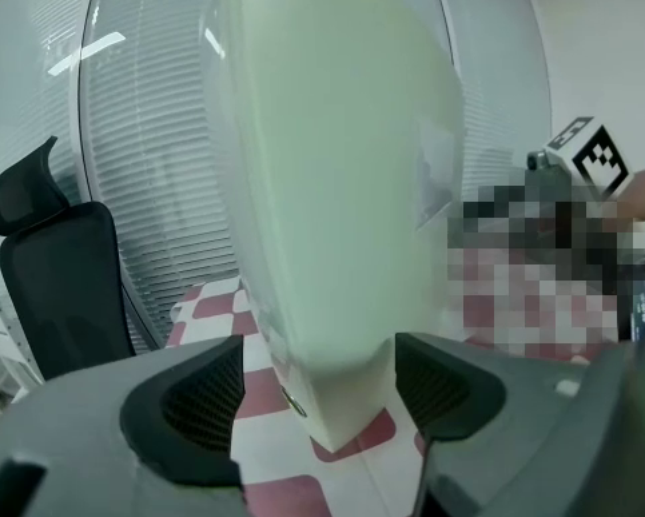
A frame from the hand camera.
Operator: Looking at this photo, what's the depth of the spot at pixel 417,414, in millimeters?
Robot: The spot at pixel 417,414 lies at roughly 68mm from the camera.
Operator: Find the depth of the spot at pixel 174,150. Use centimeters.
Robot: The spot at pixel 174,150 lies at roughly 36.1cm from the camera.
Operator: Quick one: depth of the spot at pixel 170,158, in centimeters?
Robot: The depth of the spot at pixel 170,158 is 36.5cm.
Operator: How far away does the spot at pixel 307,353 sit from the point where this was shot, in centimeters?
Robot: In camera coordinates, the spot at pixel 307,353 has a depth of 6.9cm.
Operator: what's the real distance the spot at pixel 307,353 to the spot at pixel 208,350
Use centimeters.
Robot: The estimated distance from the spot at pixel 208,350 to the spot at pixel 307,353 is 3.6cm.
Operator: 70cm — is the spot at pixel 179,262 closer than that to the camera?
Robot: Yes.
